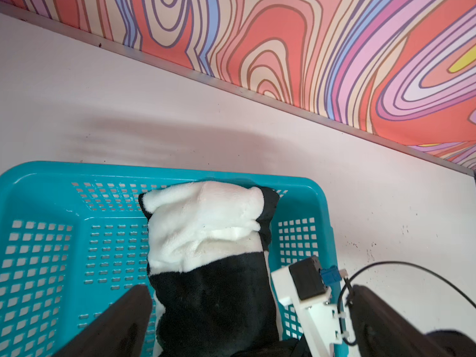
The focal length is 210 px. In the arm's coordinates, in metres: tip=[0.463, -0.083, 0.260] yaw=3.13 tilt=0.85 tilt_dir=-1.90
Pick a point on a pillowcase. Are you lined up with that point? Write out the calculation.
Pillowcase: pixel (205, 234)
Going straight down, the gripper lands at: (197, 272)
Gap right in the picture ≈ 0.006 m
Gap up in the picture ≈ 0.038 m
Picture right, in the arm's axes = (cos(yaw), sin(yaw)) = (cos(3.13), sin(3.13)) = (-1.000, 0.012)
Picture up, in the arm's axes = (-sin(yaw), cos(yaw)) = (-0.012, -1.000)
Move = gap right * picture right + gap up * picture up = 0.006 * (-1.000, 0.012) + 0.038 * (-0.012, -1.000) = (-0.006, -0.038) m
New position = tip + move = (0.463, -0.083) + (-0.006, -0.038) = (0.457, -0.121) m
Distance to move = sqrt((-0.006)^2 + (-0.038)^2) = 0.038 m
Lined up (within 0.02 m)? 0.038 >= 0.02, so no
